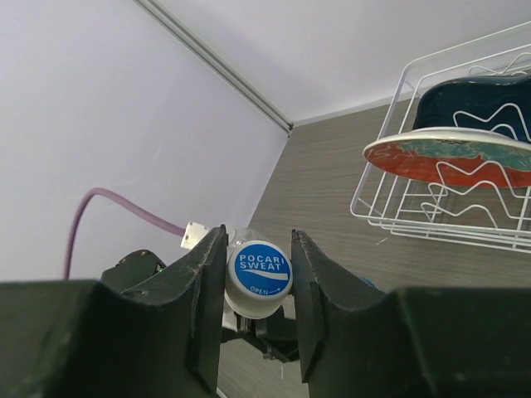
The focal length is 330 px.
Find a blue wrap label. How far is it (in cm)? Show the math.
Location: (262, 269)
Edges: (235, 269), (289, 269)
Apparent size = 289 - 235 = 54 px
Actual size ≈ 2.3 cm
Depth = focal length · actual size / apparent size = 330 · 2.3 / 54 = 14.1 cm
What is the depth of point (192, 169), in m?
0.884
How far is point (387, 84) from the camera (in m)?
0.727
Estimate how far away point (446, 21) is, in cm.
54.3
